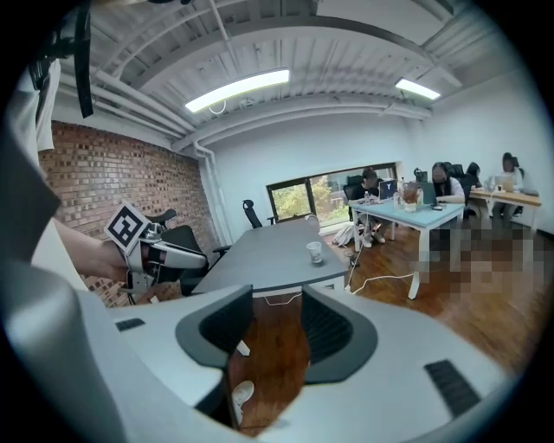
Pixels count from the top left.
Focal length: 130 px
(1) Which is farther out, the point at 328,184 or the cup @ 314,253?
Solution: The point at 328,184
